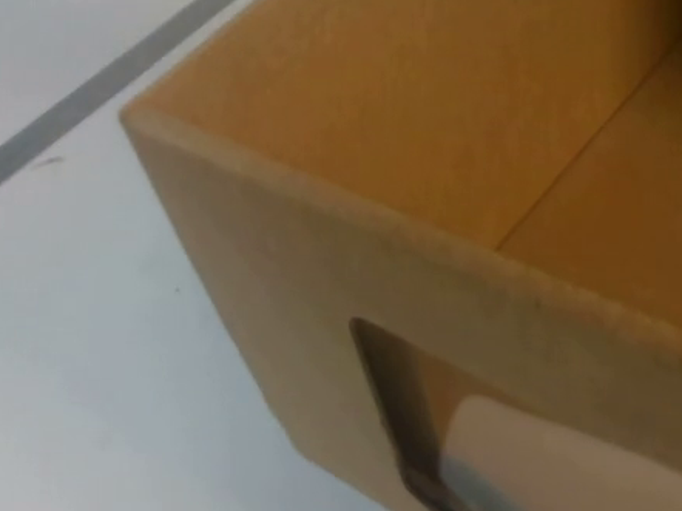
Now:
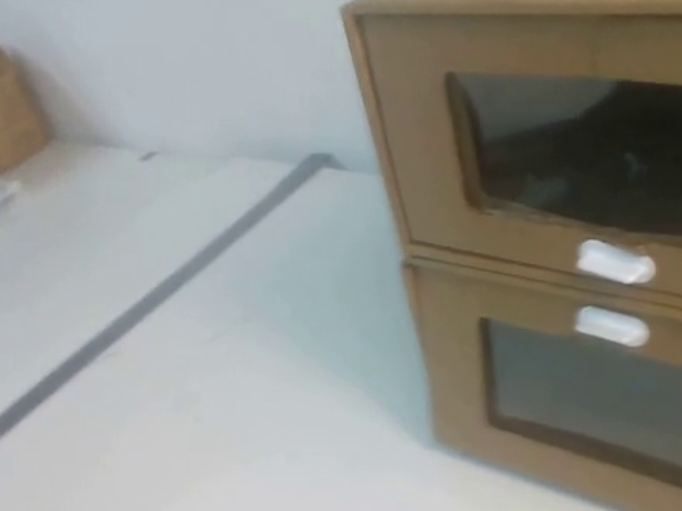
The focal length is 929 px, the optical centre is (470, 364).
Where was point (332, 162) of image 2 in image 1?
out of view
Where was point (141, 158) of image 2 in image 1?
out of view
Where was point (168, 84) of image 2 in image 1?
out of view
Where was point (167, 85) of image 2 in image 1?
out of view
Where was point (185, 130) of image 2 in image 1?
out of view
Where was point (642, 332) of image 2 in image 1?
out of view
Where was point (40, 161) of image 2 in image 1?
out of view
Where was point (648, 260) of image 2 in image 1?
out of view
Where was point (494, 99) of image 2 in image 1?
out of view
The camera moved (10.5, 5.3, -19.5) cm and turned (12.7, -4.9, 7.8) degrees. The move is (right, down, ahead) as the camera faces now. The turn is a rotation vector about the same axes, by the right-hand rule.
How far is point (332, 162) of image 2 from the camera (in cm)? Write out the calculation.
In image 1: out of view, so can't triangulate
Depth ≈ 104.5 cm
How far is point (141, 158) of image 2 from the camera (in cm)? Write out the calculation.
In image 1: out of view, so can't triangulate
Depth ≈ 125.2 cm
